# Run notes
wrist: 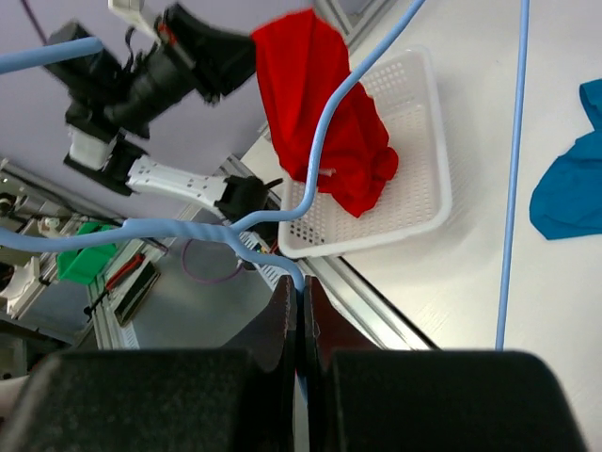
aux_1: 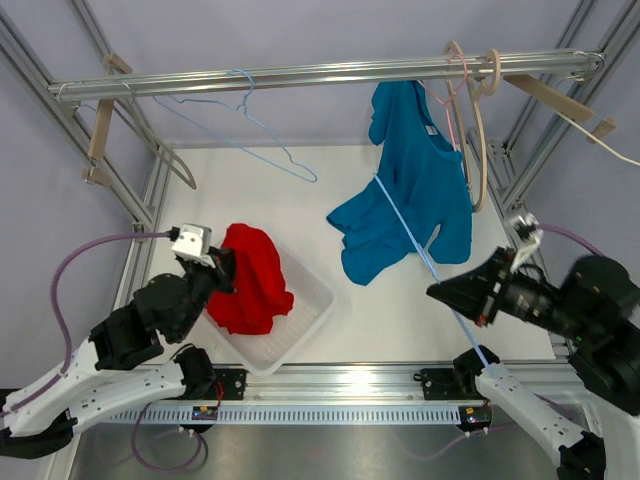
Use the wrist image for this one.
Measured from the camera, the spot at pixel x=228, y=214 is 63 cm away.
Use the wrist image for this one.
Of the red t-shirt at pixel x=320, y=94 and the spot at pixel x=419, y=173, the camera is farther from the spot at pixel x=419, y=173.
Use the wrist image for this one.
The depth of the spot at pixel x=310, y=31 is 41 cm.
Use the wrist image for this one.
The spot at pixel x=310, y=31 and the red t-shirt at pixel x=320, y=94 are 7 cm apart.
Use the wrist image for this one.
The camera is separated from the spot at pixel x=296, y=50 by 41 cm.
